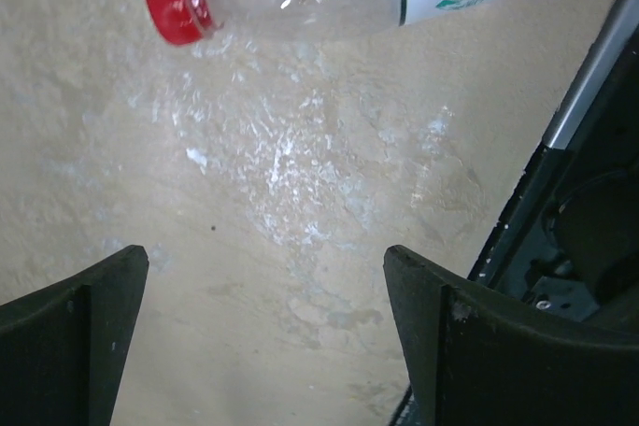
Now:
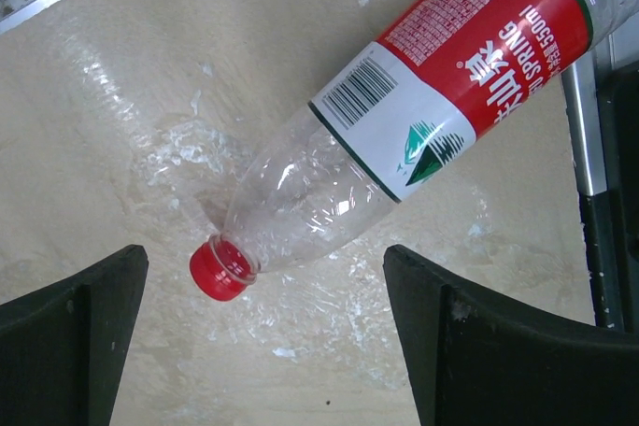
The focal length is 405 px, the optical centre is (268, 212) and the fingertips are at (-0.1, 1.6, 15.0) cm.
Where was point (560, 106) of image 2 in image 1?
[589, 36]
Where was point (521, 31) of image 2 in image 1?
out of view
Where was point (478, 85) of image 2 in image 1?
out of view
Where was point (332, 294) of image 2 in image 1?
[272, 119]
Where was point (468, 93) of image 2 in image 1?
out of view
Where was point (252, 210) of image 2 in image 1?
out of view
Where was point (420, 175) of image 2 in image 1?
out of view
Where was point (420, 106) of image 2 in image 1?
out of view
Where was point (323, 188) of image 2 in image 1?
out of view
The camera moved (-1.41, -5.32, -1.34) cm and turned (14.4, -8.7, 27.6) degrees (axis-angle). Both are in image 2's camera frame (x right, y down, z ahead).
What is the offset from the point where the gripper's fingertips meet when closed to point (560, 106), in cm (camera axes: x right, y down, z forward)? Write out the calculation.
Match in image 1: (589, 36)
Lens distortion: small
Corrected for the turn = (589, 36) rotated by (-14.4, 8.7, -27.6) degrees = (551, -7)
Parallax in y = -7 - 106 = -113 px
Pixels from centre = -7 - 212 = -219 px
Depth = (focal length * move down - pixels from centre * move ahead) / parallax = (405 * (-5.32) - (-219) * (-1.34)) / (-113) = (-2154.6 - 293.46) / (-113) = -2448.06 / (-113) = 21.7 cm
Right of the camera ≈ 15.9 cm
Down from the camera ≈ -5.7 cm
From the fingertips = (right, down, depth) - fingertips = (15.9, -5.7, 21.7) - (-0.1, 1.6, 15.0) = (16.0, -7.3, 6.7) cm
If I closed now, would that point be between the fingertips? no
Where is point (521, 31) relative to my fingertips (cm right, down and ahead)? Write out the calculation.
Match in image 1: out of view, so can't triangulate
Depth by eye ≈ 13.6 cm
Right of the camera ≈ 8.6 cm
Down from the camera ≈ -6.2 cm
From the fingertips = (right, down, depth) - fingertips = (8.6, -6.2, 13.6) - (-0.1, 1.6, 15.0) = (8.7, -7.8, -1.4) cm
If I closed now, would that point be between the fingertips? no
